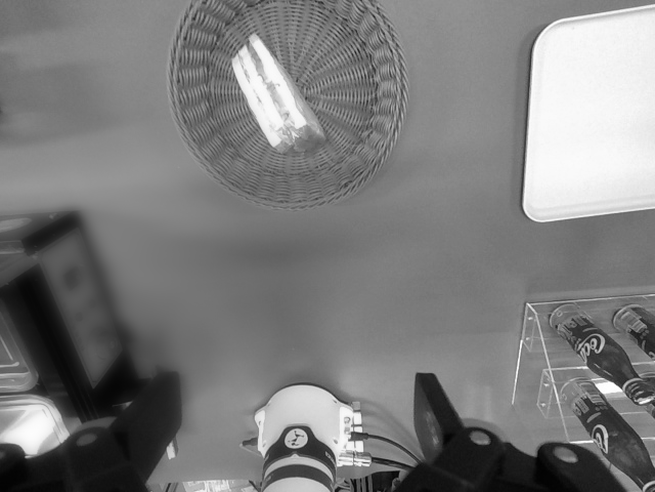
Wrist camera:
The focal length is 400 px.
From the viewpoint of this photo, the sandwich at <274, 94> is 0.438 m away.
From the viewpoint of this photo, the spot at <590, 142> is 0.549 m away.
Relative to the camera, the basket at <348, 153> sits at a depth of 0.546 m.
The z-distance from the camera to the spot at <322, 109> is 0.522 m.
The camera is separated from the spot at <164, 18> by 0.492 m.
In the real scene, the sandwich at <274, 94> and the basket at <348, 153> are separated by 0.144 m, point to point.
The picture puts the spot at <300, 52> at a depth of 0.492 m.
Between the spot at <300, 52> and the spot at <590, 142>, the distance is 0.414 m.
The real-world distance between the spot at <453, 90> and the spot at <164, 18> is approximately 0.379 m.
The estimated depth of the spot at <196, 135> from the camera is 0.509 m.
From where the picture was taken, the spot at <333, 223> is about 0.605 m away.
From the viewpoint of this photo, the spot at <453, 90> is 0.523 m away.
